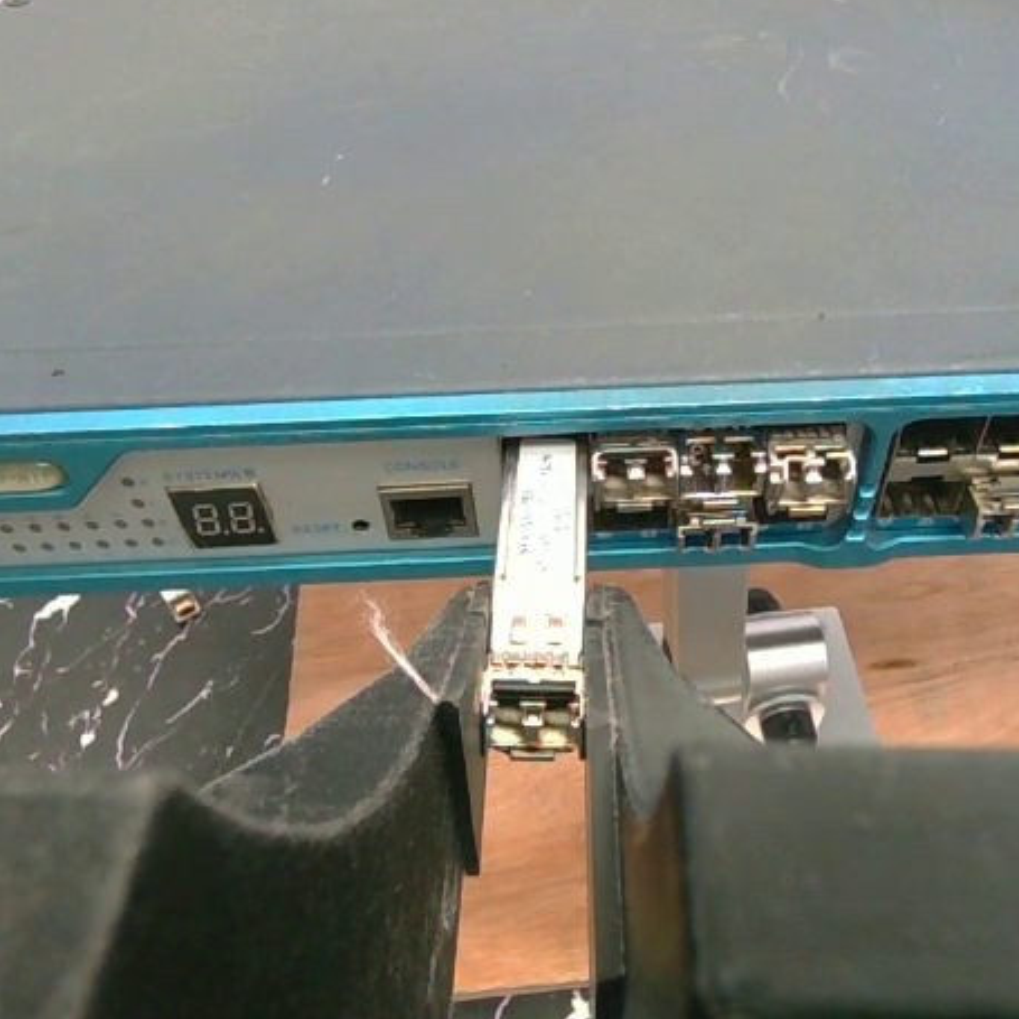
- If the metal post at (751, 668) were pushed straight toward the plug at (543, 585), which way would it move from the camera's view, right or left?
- left
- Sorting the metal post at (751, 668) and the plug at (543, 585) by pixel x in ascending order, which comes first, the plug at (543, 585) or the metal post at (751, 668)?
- the plug
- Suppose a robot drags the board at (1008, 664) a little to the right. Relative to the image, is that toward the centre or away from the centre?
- away from the centre
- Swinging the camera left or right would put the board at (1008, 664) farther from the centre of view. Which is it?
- left
